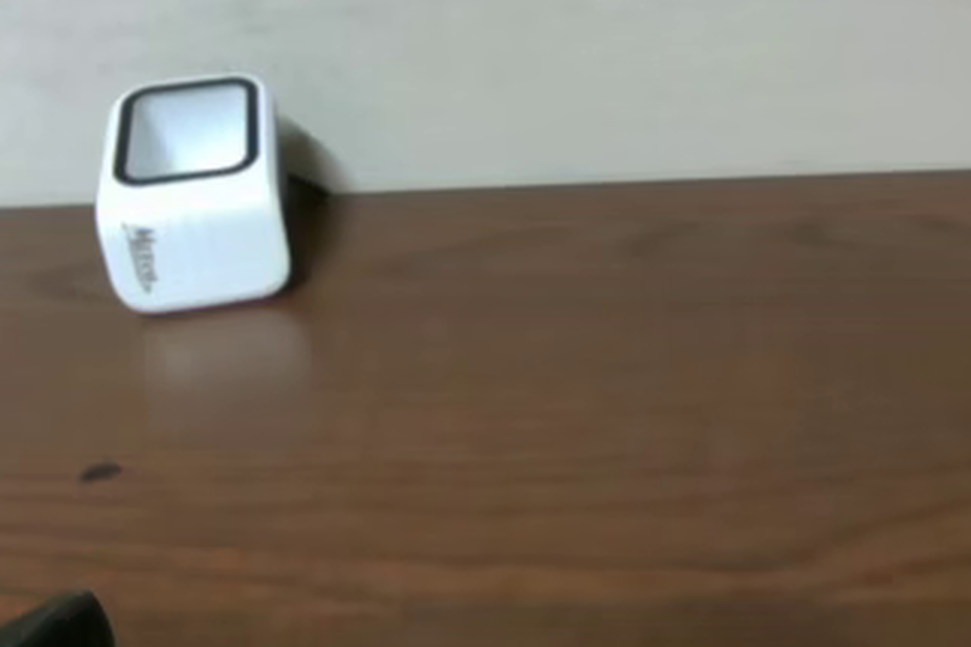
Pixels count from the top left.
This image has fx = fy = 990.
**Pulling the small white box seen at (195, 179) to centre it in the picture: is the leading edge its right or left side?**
Right

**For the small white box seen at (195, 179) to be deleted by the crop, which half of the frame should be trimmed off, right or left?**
Left

